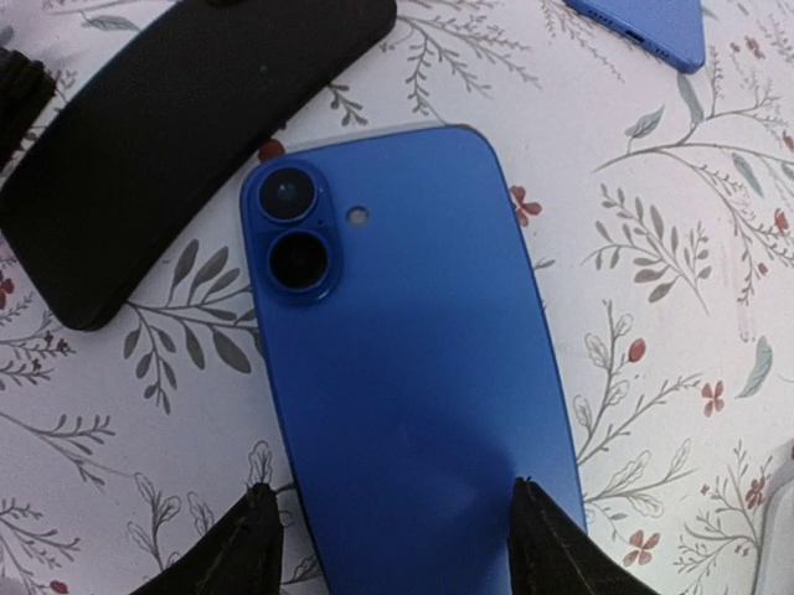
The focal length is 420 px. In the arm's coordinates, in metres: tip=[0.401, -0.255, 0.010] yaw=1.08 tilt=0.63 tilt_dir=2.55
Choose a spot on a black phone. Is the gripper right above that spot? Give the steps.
Black phone: pixel (180, 108)
Going straight down, the gripper lands at: (394, 504)
Error right in the image ≈ -0.064 m
Error up in the image ≈ 0.107 m
Image right, in the arm's axes = (cos(yaw), sin(yaw)) = (cos(1.08), sin(1.08)) = (0.471, 0.882)
Image up, in the arm's axes = (-sin(yaw), cos(yaw)) = (-0.882, 0.471)
Move = error right * image right + error up * image up = -0.064 * (0.471, 0.882) + 0.107 * (-0.882, 0.471) = (-0.125, -0.006) m
Target = tip + move = (0.401, -0.255) + (-0.125, -0.006) = (0.276, -0.261) m
Distance to move = sqrt((-0.125)^2 + (-0.006)^2) = 0.125 m
Lined up (within 0.02 m)? 0.125 >= 0.02, so no
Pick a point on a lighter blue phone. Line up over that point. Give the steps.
Lighter blue phone: pixel (417, 393)
Going straight down, the gripper lands at: (394, 504)
Error right in the image ≈ 0.006 m
Error up in the image ≈ 0.028 m
Image right, in the arm's axes = (cos(yaw), sin(yaw)) = (cos(1.08), sin(1.08)) = (0.471, 0.882)
Image up, in the arm's axes = (-sin(yaw), cos(yaw)) = (-0.882, 0.471)
Move = error right * image right + error up * image up = 0.006 * (0.471, 0.882) + 0.028 * (-0.882, 0.471) = (-0.022, 0.018) m
Target = tip + move = (0.401, -0.255) + (-0.022, 0.018) = (0.379, -0.237) m
Distance to move = sqrt((-0.022)^2 + 0.018^2) = 0.028 m
Already lined up (within 0.02 m)? 0.028 >= 0.02, so no
